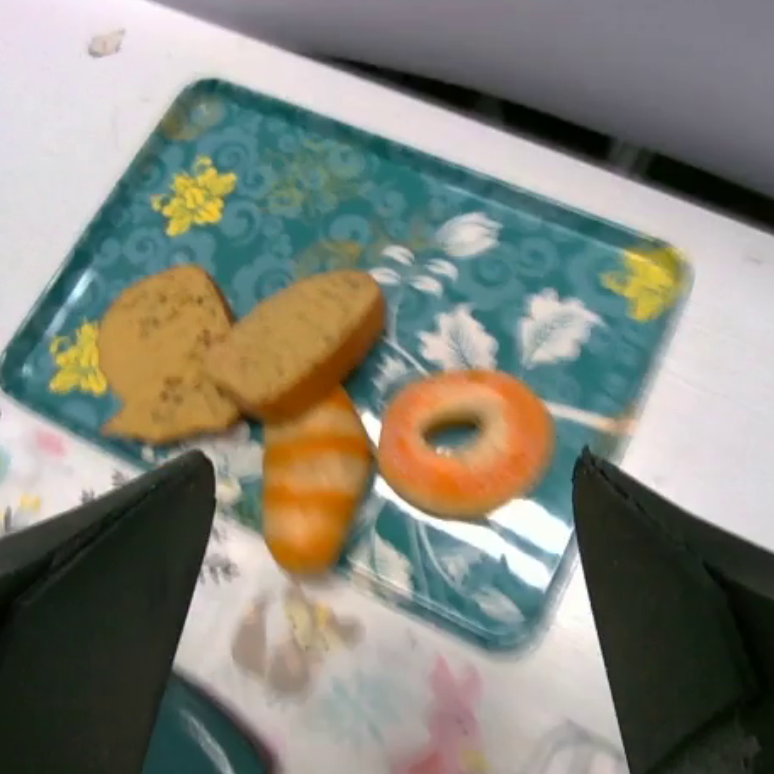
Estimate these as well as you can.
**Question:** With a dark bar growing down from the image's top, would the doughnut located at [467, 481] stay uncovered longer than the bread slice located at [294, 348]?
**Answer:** yes

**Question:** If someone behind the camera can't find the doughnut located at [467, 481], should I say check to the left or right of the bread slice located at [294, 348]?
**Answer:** right

